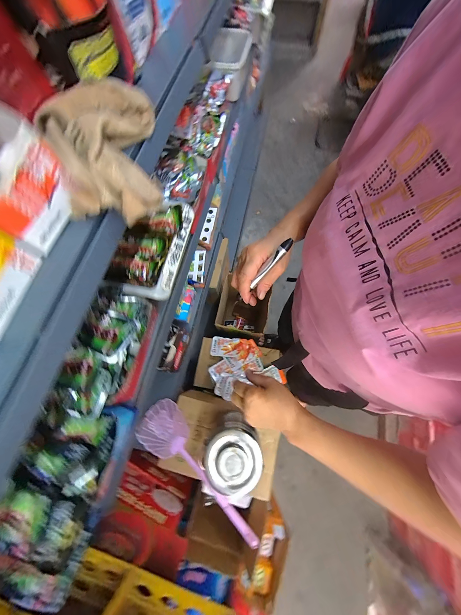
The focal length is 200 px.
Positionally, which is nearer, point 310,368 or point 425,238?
point 425,238

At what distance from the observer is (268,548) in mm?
719

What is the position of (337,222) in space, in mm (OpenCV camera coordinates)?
(120, -94, 221)

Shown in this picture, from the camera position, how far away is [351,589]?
87.4 cm

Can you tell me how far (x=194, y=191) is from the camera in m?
0.526

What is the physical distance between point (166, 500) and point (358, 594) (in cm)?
101.8

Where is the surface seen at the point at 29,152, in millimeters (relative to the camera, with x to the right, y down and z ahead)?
(-189, -146, 191)

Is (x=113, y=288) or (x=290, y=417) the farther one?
(x=113, y=288)

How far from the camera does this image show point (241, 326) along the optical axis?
1.257 meters

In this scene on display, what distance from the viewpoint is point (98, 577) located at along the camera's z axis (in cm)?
35.2

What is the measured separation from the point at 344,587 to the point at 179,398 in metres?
1.155

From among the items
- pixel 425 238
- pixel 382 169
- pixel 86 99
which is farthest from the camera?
pixel 86 99

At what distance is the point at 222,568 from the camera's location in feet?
1.993

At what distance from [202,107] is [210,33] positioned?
18.2 centimetres

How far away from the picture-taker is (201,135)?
1.976 ft

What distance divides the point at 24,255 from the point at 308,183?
83.34 inches

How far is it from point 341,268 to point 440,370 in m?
0.117

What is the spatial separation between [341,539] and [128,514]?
104.7cm

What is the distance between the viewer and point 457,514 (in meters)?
0.174

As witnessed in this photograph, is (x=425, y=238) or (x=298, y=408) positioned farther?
(x=298, y=408)

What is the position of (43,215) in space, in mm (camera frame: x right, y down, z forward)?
(-199, -97, 214)

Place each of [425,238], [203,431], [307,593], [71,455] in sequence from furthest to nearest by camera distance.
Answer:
1. [307,593]
2. [203,431]
3. [71,455]
4. [425,238]

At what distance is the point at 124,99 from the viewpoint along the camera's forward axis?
0.891 feet
